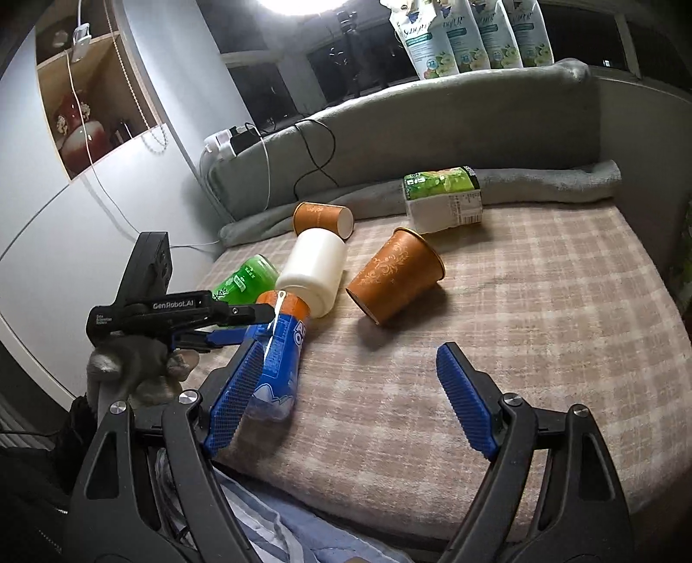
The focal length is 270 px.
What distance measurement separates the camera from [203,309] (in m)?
0.168

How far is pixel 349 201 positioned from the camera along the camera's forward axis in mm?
449

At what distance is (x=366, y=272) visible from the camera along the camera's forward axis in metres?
0.253

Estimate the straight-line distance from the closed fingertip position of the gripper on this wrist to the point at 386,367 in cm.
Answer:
11.3

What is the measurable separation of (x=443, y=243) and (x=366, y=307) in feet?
0.508

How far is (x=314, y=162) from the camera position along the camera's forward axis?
0.446 metres

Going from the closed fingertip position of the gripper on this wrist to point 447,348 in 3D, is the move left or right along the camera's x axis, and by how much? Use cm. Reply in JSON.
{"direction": "right", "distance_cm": 4.2}

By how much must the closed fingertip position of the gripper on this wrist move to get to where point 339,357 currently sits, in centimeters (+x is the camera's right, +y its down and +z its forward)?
(-0.9, 4.7, 12.6)

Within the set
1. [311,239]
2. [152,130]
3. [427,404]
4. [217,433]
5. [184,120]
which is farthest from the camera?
[184,120]

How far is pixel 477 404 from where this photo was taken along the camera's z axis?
7.3 cm

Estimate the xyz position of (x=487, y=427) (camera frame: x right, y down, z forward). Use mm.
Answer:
(43, 47, 63)

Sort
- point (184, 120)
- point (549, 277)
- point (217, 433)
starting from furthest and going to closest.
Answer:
point (184, 120) → point (549, 277) → point (217, 433)

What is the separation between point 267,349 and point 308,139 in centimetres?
37.4

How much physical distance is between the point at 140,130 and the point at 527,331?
2.689 ft

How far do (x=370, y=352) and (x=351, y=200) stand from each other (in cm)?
28.5

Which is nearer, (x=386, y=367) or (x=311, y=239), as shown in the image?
(x=386, y=367)

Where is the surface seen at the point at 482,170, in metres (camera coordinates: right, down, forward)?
(0.202, -0.153, 0.342)

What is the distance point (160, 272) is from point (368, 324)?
21.8 cm

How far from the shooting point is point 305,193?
524 millimetres

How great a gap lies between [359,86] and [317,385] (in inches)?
48.34

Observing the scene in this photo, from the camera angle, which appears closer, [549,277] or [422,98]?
[549,277]

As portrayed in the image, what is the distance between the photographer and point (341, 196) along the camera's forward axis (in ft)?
1.537

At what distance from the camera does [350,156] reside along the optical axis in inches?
17.06

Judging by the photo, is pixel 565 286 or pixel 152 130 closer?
pixel 565 286

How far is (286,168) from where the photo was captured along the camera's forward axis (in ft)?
1.622

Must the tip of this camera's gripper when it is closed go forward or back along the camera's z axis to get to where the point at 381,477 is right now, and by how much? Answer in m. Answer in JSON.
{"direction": "forward", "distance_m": 0.020}

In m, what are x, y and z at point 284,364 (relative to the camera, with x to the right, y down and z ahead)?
(-0.055, 0.079, 0.218)
